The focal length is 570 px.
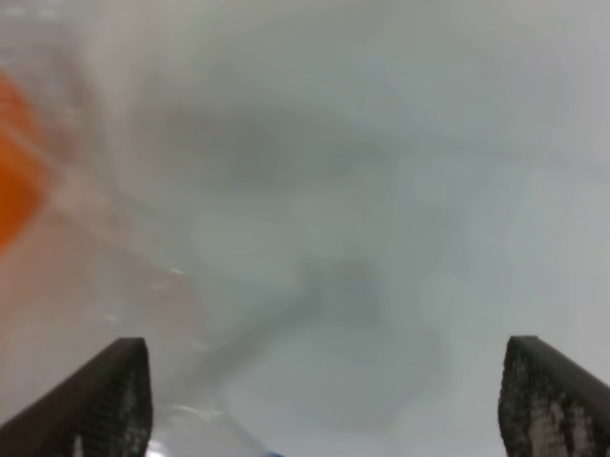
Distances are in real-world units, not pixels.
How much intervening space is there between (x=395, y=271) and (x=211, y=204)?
0.215 feet

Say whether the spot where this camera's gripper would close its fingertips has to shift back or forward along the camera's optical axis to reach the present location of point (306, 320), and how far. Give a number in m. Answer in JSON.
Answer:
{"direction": "forward", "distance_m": 0.064}

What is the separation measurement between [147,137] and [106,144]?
0.048ft

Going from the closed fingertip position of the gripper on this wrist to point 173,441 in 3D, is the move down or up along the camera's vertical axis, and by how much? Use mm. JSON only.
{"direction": "down", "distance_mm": 34}

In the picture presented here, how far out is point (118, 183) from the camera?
0.653 feet

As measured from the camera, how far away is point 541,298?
0.178 m

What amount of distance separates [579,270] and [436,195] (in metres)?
0.049

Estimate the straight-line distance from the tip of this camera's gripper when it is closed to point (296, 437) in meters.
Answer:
0.066

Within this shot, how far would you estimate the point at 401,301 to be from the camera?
18.2 centimetres

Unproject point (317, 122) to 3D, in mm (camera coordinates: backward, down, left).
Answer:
(-197, -38, -5)

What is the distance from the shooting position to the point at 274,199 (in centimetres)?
19.3

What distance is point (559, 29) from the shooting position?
19.7 cm

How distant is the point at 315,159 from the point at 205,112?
0.043 meters

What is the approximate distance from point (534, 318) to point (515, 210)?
34 millimetres

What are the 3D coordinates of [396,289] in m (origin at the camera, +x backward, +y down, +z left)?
(-0.183, 0.018, -0.030)

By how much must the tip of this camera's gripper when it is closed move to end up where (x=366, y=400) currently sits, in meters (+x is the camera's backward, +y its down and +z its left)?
(-0.057, 0.021, -0.015)

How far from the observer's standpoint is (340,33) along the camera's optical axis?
204 mm

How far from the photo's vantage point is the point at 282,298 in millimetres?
186

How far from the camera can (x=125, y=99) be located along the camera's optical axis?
0.205 metres

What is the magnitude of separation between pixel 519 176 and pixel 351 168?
0.179 ft

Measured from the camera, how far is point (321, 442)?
175 mm

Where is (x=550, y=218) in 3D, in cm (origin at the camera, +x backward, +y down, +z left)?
(-18.3, -0.4, -7.8)
